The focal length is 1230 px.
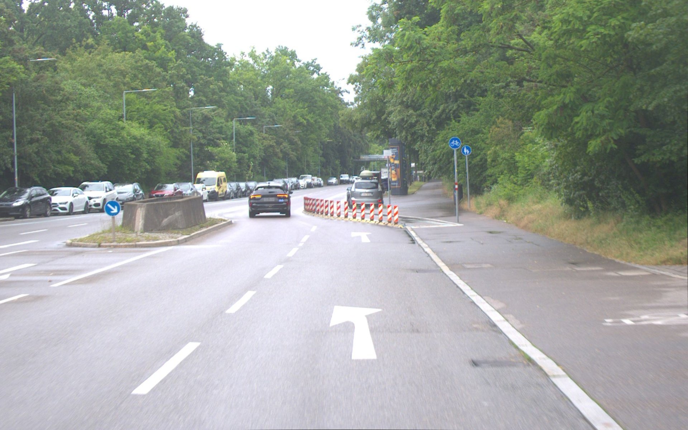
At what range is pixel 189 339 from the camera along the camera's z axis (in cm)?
1263

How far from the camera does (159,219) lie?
3501cm

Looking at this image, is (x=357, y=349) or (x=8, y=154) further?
(x=8, y=154)

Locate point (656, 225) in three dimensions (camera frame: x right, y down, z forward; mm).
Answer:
(6814, 323, 26567)

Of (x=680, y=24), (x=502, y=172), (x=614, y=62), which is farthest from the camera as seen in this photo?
(x=502, y=172)

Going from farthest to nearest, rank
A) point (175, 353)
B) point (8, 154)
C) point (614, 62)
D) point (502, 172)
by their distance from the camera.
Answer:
1. point (8, 154)
2. point (502, 172)
3. point (614, 62)
4. point (175, 353)

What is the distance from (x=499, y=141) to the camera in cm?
4926

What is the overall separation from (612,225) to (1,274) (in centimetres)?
1470

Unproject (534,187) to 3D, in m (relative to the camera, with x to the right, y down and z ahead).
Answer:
(6.93, -0.82, 44.17)

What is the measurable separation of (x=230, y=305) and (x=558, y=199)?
2408cm

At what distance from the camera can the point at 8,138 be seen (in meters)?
62.5

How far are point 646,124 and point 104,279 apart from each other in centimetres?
1530

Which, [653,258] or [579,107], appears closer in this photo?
[653,258]

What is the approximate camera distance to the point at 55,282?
20.1m

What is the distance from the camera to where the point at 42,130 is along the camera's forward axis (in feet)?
222

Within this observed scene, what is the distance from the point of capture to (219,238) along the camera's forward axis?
34.4 m

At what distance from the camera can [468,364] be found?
35.6ft

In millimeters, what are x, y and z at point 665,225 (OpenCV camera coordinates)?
(6992, 323, 26551)

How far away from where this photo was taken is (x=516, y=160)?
148ft

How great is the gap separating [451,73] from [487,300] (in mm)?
12149

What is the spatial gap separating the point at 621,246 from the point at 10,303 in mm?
13805

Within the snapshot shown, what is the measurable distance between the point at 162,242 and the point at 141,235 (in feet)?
4.79

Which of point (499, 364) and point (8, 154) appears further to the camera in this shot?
point (8, 154)
